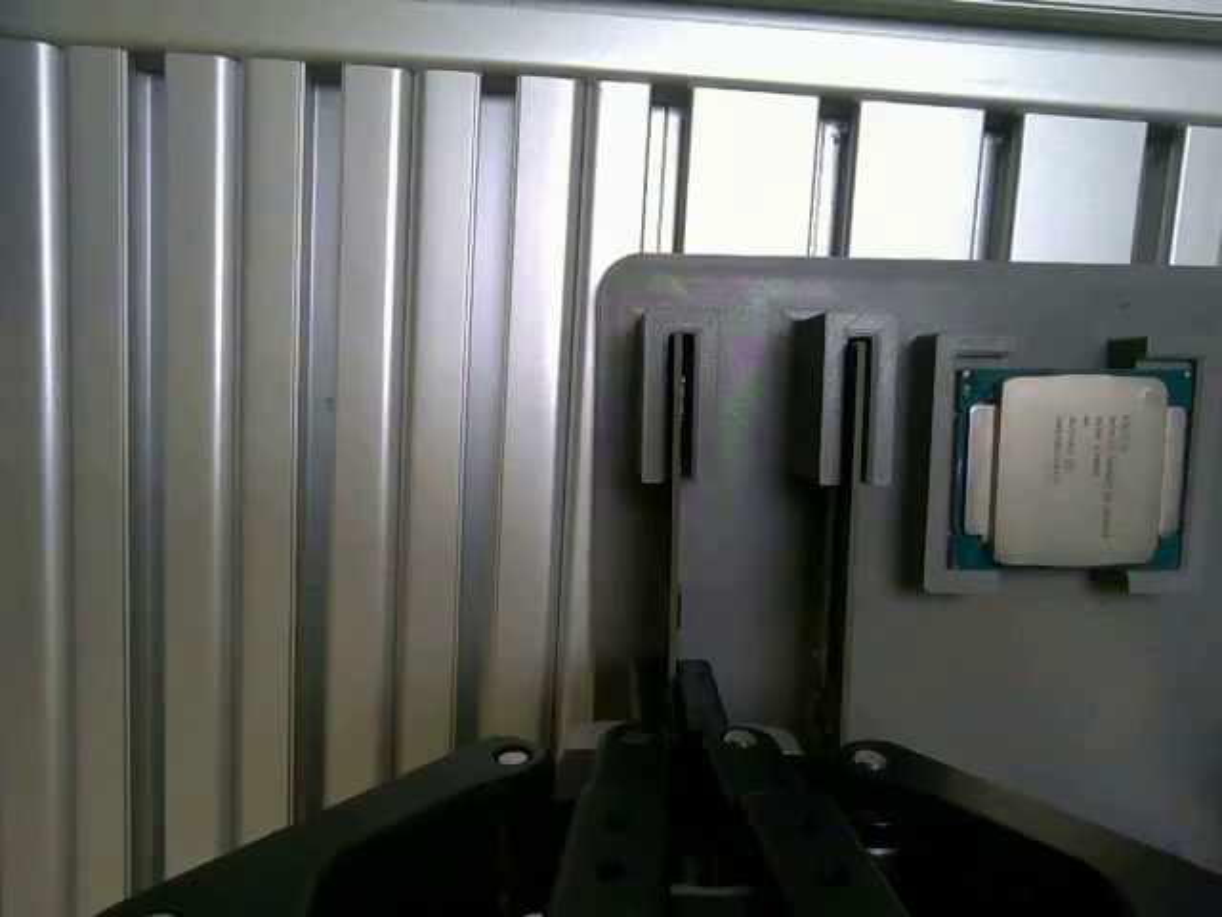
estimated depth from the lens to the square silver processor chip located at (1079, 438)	0.160 metres.
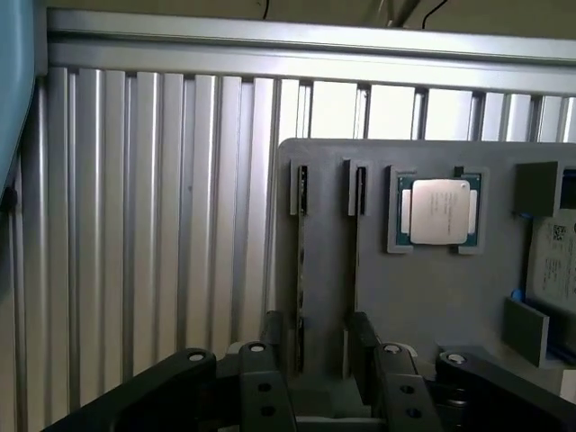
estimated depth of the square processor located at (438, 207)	0.226 metres.
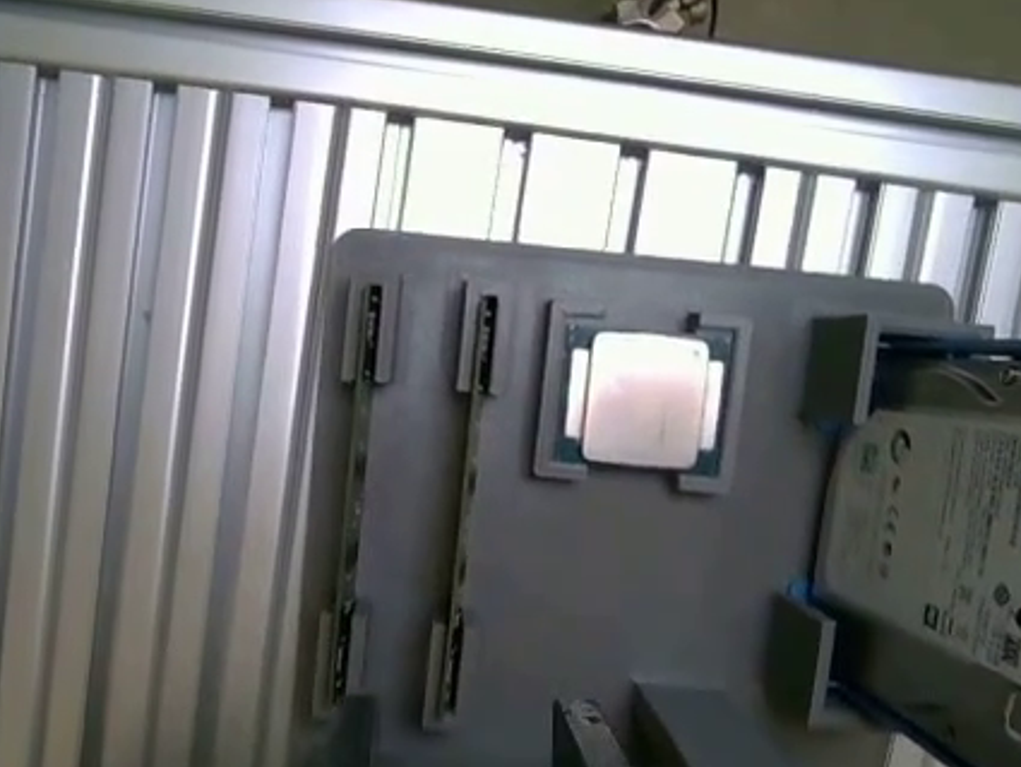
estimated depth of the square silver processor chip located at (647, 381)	0.300 metres.
